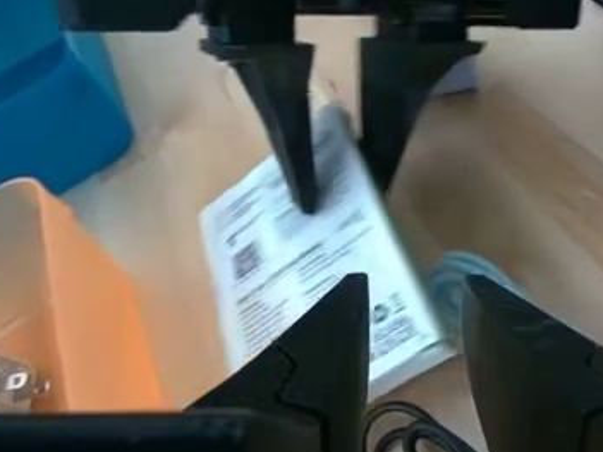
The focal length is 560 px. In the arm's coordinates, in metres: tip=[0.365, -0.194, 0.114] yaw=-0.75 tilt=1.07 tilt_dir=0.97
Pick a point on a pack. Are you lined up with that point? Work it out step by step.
Pack: at (310, 258)
Going straight down, the gripper lands at: (476, 450)
Gap right in the image ≈ -0.053 m
Gap up in the image ≈ 0.067 m
Image right, in the arm's axes = (cos(yaw), sin(yaw)) = (cos(-0.75), sin(-0.75)) = (0.732, -0.682)
Image up, in the arm's axes = (-sin(yaw), cos(yaw)) = (0.682, 0.732)
Move = gap right × image right + gap up × image up = -0.053 × (0.732, -0.682) + 0.067 × (0.682, 0.732) = (0.007, 0.085) m
Target = tip + move = (0.365, -0.194) + (0.007, 0.085) = (0.372, -0.109) m
Length of the move = √(0.007² + 0.085²) = 0.085 m
Lined up (within 0.02 m)? 0.085 ≥ 0.02, so no
